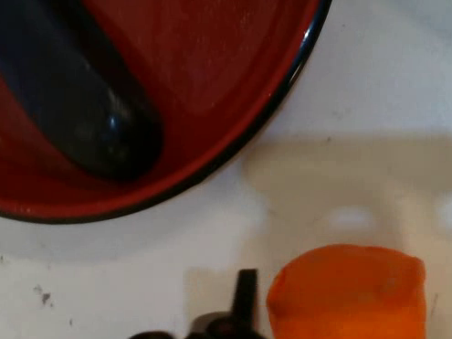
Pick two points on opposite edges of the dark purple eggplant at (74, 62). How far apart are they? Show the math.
Actual span ≈ 4.5 cm
Endpoints: (19, 102), (108, 38)
Span in the image = √((108 - 19)² + (102 - 38)²) = 110 px
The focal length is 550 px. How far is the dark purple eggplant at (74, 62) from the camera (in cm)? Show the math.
Distance = focal length × actual span / span in the image = 550 × 4.5 / 110 = 22.5 cm
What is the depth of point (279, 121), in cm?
23.8
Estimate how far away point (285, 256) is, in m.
0.24
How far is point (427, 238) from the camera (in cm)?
22.7
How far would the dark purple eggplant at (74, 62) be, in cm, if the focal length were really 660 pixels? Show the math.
Distance = focal length × actual span / span in the image = 660 × 4.5 / 110 = 27.0 cm
